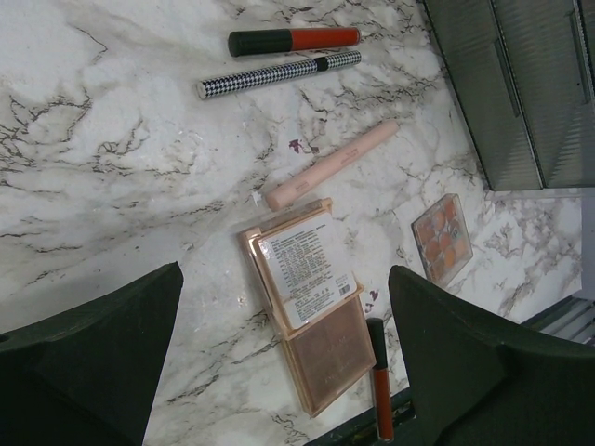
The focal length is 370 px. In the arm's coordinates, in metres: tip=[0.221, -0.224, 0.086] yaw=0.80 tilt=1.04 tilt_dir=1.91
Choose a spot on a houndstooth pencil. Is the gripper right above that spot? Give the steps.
Houndstooth pencil: at (248, 79)
Going straight down, the gripper lands at: (208, 261)
Offset right in the picture ≈ 0.018 m
Offset up in the picture ≈ 0.105 m
Picture right, in the arm's axes = (cos(yaw), sin(yaw)) = (cos(0.80), sin(0.80)) = (0.697, 0.717)
Picture up, in the arm's axes = (-sin(yaw), cos(yaw)) = (-0.717, 0.697)
Move = offset right · picture right + offset up · picture up = 0.018 · (0.697, 0.717) + 0.105 · (-0.717, 0.697) = (-0.063, 0.086) m
New position = tip + move = (0.221, -0.224) + (-0.063, 0.086) = (0.158, -0.138) m
Distance to move = √((-0.063)² + 0.086²) = 0.107 m
Lined up (within 0.02 m)? 0.107 ≥ 0.02, so no
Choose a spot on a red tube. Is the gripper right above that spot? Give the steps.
Red tube: at (307, 37)
Going straight down, the gripper lands at: (208, 261)
Offset right in the picture ≈ 0.057 m
Offset up in the picture ≈ 0.141 m
Picture right, in the arm's axes = (cos(yaw), sin(yaw)) = (cos(0.80), sin(0.80)) = (0.697, 0.717)
Picture up, in the arm's axes = (-sin(yaw), cos(yaw)) = (-0.717, 0.697)
Move = offset right · picture right + offset up · picture up = 0.057 · (0.697, 0.717) + 0.141 · (-0.717, 0.697) = (-0.061, 0.139) m
New position = tip + move = (0.221, -0.224) + (-0.061, 0.139) = (0.160, -0.085) m
Distance to move = √((-0.061)² + 0.139²) = 0.152 m
Lined up (within 0.02 m)? 0.152 ≥ 0.02, so no
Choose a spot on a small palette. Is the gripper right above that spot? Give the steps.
Small palette: at (441, 234)
Going straight down, the gripper lands at: (208, 261)
Offset right in the picture ≈ 0.222 m
Offset up in the picture ≈ 0.014 m
Picture right, in the arm's axes = (cos(yaw), sin(yaw)) = (cos(0.80), sin(0.80)) = (0.697, 0.717)
Picture up, in the arm's axes = (-sin(yaw), cos(yaw)) = (-0.717, 0.697)
Move = offset right · picture right + offset up · picture up = 0.222 · (0.697, 0.717) + 0.014 · (-0.717, 0.697) = (0.145, 0.169) m
New position = tip + move = (0.221, -0.224) + (0.145, 0.169) = (0.366, -0.055) m
Distance to move = √(0.145² + 0.169²) = 0.223 m
Lined up (within 0.02 m)? 0.223 ≥ 0.02, so no
